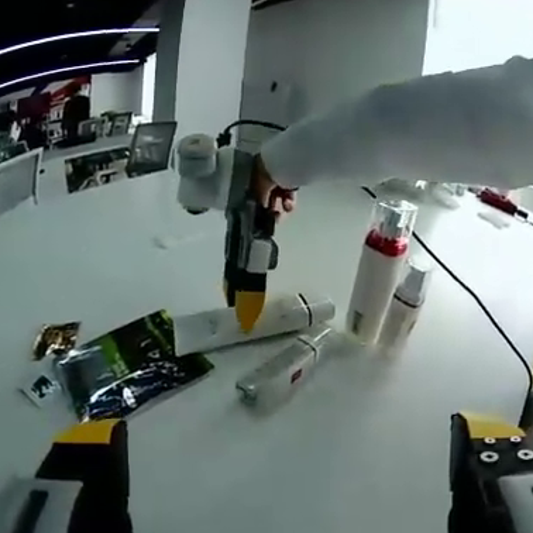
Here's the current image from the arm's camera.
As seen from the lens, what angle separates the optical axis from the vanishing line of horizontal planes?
~30 degrees
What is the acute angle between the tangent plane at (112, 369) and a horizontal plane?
~1 degree
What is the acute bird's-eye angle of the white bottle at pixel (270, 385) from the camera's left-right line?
~43 degrees
